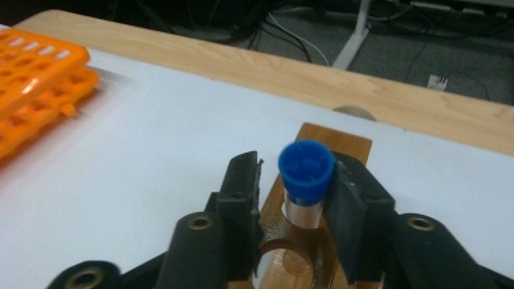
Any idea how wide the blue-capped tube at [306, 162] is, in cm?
Approximately 1.3 cm.
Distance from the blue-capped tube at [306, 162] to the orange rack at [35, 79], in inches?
~10.9 in
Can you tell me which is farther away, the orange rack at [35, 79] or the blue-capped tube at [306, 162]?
The orange rack is further.
